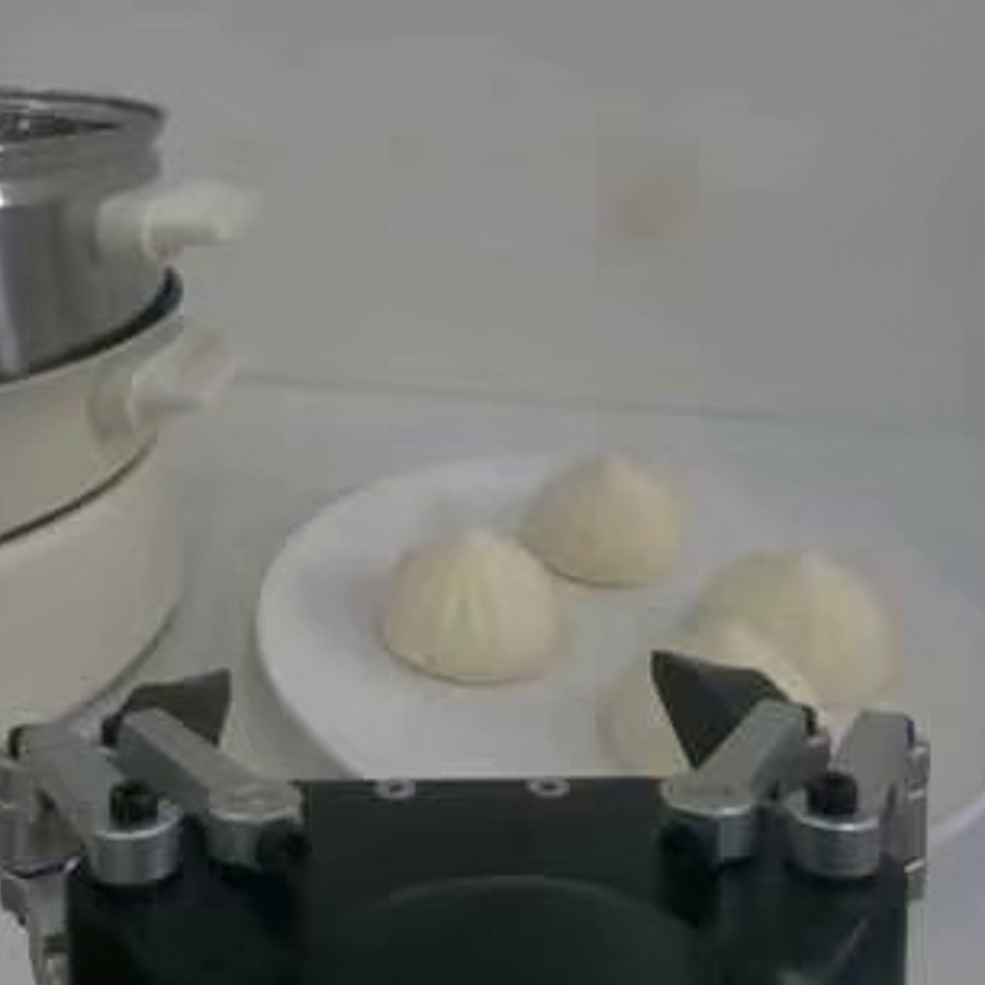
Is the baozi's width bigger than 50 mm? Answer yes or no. yes
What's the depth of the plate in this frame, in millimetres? 464 mm
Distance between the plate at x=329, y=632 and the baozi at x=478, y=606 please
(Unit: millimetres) 66 mm
